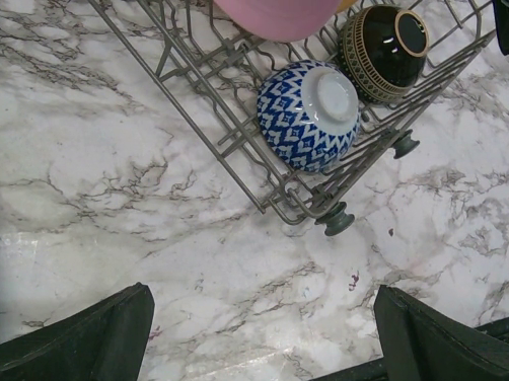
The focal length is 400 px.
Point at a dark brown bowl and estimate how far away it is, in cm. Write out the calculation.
Location: (384, 39)
Endpoints: (339, 54), (426, 54)
Span in pixels = 426 - 339 = 87 px
Actual span ≈ 9.6 cm
Distance from the camera = focal length · actual span / span in pixels = 400 · 9.6 / 87 = 44.1 cm
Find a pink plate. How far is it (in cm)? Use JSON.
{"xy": [276, 18], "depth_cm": 34.7}
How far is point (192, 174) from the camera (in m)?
0.368
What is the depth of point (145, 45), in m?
0.361
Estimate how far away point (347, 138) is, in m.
0.397
